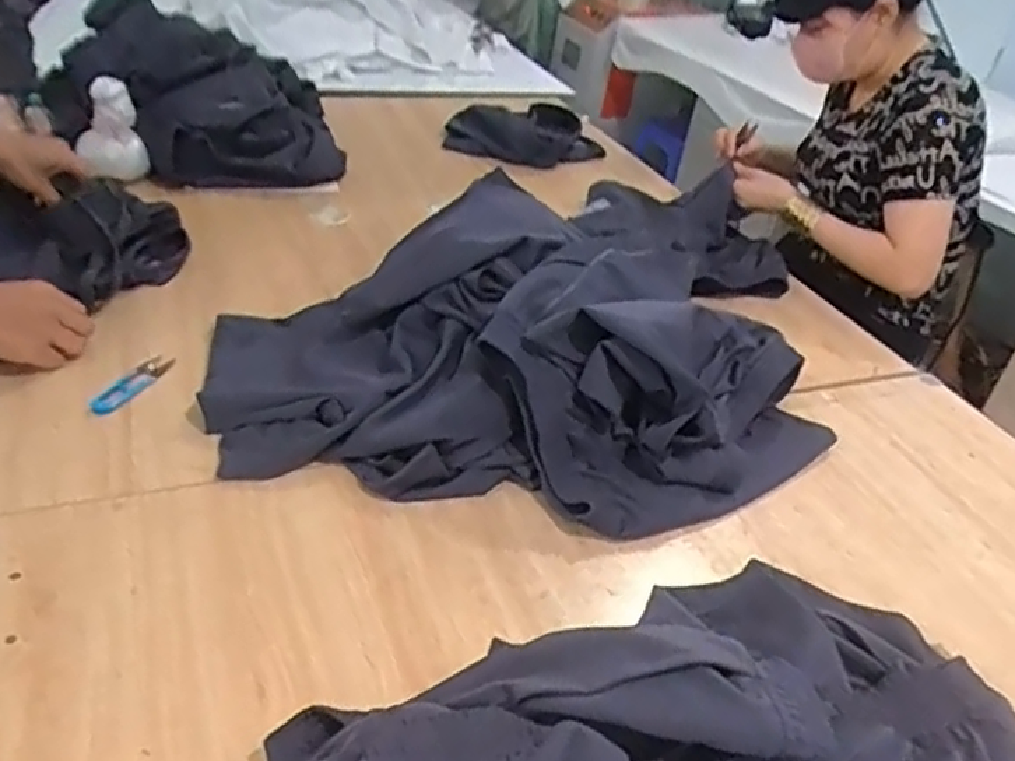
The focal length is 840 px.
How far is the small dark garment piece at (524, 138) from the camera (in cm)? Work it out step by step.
Opposite edges: (442, 144), (601, 145)
Physical span ≈ 32.0 cm
Apparent span = √((601 - 442)² + (145 - 144)²) = 159 px
Depth = focal length · physical span / apparent span = 840 · 32.0 / 159 = 169.1 cm
